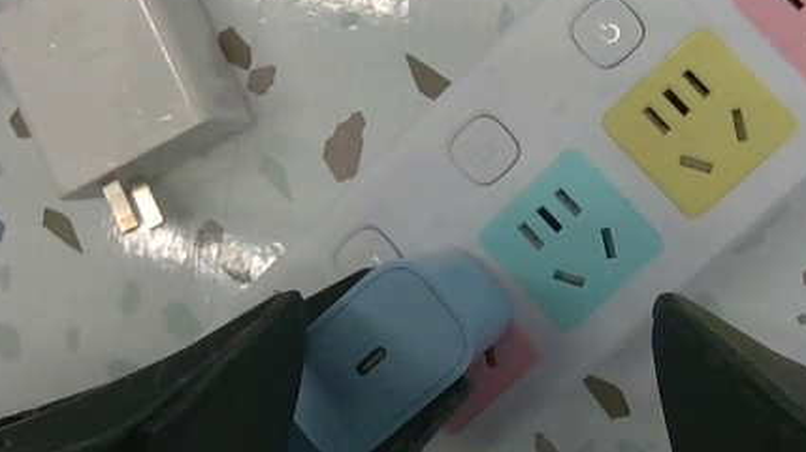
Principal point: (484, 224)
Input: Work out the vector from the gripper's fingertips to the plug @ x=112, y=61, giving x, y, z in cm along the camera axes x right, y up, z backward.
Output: (-10.0, 6.2, -5.2)
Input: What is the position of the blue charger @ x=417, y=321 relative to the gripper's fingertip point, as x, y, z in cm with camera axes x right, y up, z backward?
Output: (-1.2, -0.1, 0.2)
